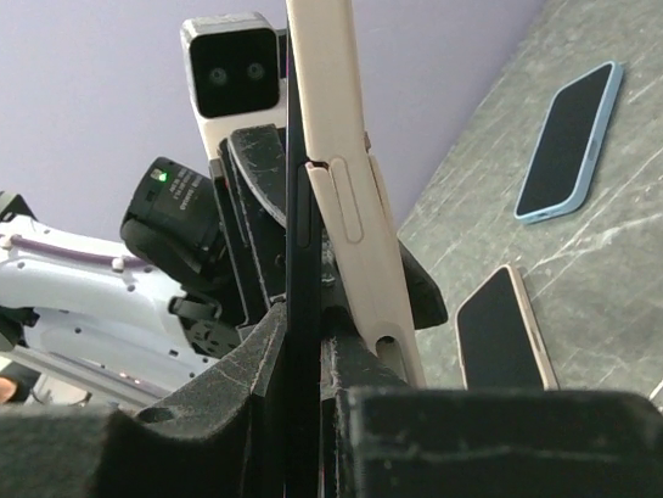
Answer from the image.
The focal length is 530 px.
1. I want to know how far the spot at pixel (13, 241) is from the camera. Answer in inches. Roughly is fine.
16 inches
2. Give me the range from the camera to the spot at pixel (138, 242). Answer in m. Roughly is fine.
0.31 metres
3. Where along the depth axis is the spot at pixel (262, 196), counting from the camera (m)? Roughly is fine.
0.21 metres
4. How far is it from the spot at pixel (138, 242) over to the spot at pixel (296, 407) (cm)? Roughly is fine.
23 centimetres
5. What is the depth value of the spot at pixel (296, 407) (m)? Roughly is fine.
0.11 metres
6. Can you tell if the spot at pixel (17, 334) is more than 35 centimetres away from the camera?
Yes
